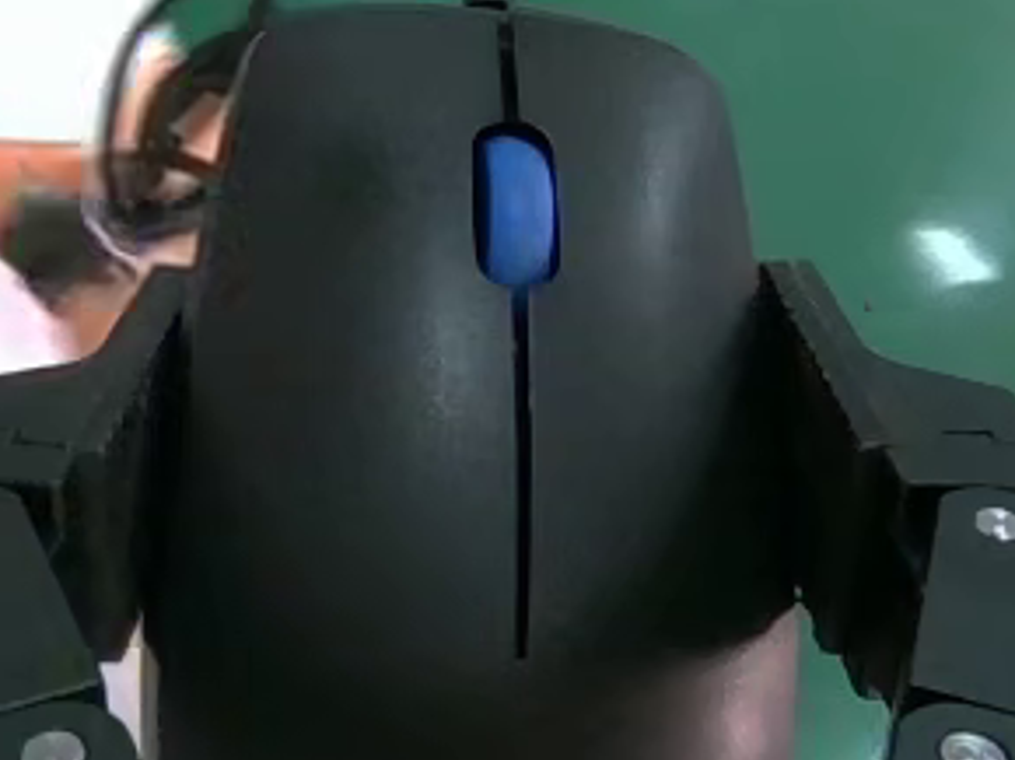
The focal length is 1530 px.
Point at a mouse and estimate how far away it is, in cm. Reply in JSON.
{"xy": [467, 569], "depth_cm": 12.5}
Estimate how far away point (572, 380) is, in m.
0.13
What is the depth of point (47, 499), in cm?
11.7
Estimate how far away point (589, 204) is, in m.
0.14
